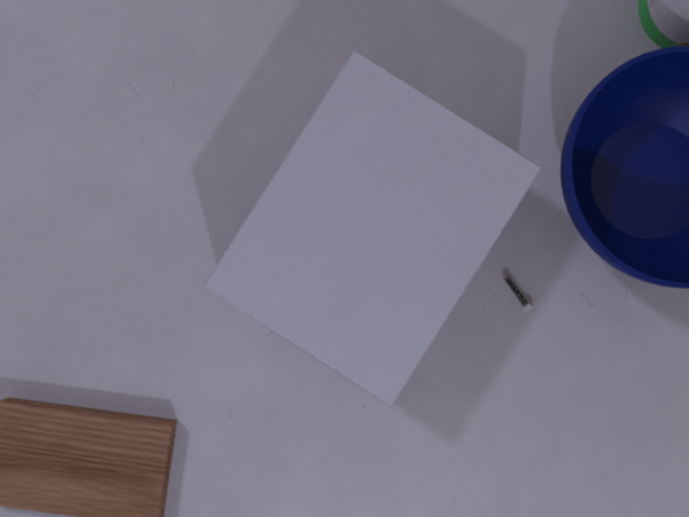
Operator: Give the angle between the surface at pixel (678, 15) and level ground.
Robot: 90°.
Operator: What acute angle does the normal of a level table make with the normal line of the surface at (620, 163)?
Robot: 0°.
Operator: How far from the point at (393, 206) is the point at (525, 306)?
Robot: 4.5 inches.
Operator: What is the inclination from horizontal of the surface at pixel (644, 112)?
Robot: 40°.
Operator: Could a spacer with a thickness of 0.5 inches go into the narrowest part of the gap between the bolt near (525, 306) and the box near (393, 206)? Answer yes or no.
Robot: Yes.
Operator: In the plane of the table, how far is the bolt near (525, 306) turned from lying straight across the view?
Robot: 54°.
